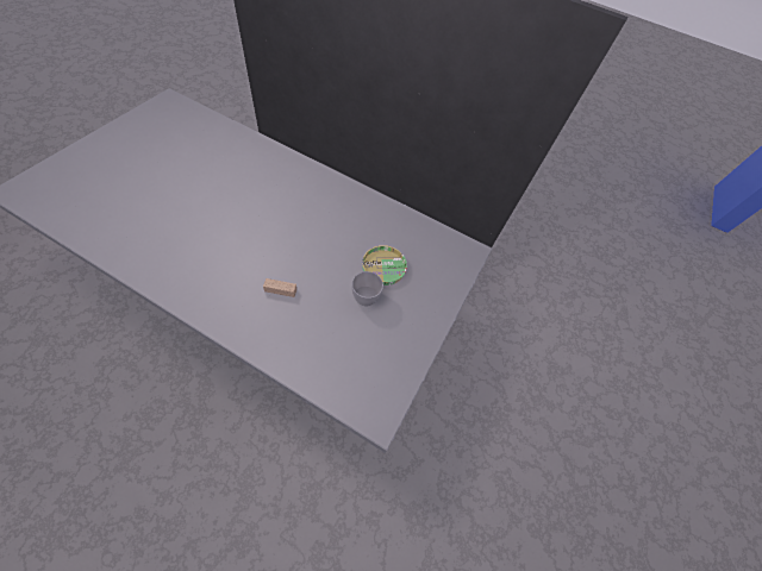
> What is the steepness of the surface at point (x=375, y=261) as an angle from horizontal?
Around 0°
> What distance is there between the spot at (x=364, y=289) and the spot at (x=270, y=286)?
Around 189 mm
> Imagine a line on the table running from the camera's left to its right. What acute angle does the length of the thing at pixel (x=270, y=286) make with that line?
Around 9°
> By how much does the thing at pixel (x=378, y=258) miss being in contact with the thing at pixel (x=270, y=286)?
Around 144 mm
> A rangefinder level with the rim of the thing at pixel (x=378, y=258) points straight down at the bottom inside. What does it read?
Around 13 mm
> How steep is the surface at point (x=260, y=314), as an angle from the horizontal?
Around 0°
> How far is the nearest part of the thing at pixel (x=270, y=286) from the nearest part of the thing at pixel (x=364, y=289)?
Around 112 mm
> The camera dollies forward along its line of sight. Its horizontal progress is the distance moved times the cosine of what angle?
Around 58°
